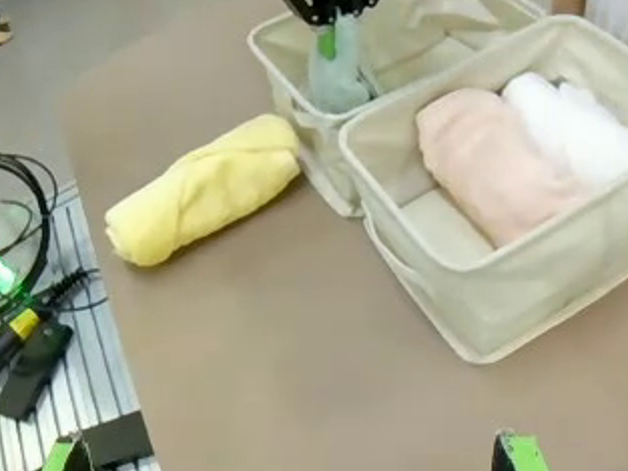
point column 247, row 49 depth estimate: 105.0 cm
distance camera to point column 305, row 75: 88.5 cm
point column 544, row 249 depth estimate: 53.7 cm
